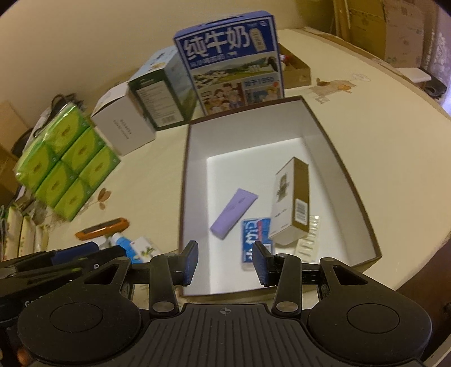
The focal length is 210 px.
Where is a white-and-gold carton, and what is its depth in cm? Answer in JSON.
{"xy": [290, 200], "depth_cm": 31.2}
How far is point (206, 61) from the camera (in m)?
0.417
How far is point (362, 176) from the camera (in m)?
0.380
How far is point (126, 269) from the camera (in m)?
0.079
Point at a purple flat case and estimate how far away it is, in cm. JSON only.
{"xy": [234, 210], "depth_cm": 39.6}
